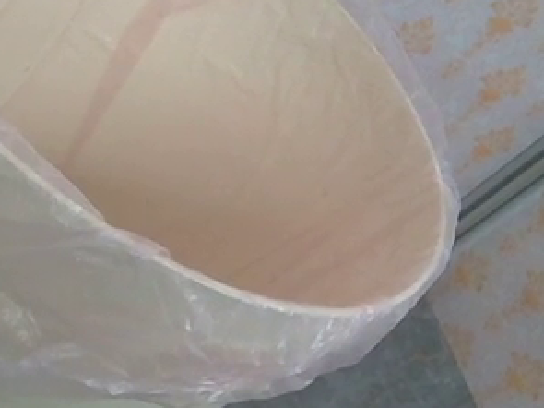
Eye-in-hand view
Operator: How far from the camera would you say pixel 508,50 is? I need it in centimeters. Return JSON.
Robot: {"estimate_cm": 73.5}
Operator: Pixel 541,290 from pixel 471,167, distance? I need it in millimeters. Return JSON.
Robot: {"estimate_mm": 161}
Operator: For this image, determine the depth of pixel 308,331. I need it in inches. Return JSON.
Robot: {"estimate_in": 8.8}
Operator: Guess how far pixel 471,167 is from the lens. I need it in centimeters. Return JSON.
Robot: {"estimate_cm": 87.7}
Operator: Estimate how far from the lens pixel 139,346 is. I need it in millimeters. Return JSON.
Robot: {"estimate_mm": 204}
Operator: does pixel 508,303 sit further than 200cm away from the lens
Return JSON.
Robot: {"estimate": false}
